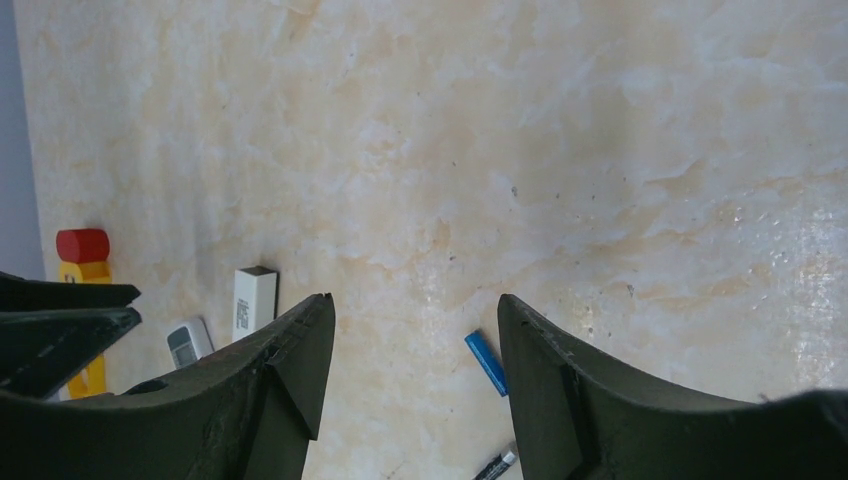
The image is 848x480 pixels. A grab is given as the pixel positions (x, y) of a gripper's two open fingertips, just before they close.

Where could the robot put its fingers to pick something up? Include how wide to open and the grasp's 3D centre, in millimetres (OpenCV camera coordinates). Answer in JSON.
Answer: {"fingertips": [[470, 367], [507, 343]], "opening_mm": 32, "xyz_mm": [41, 72, 276]}

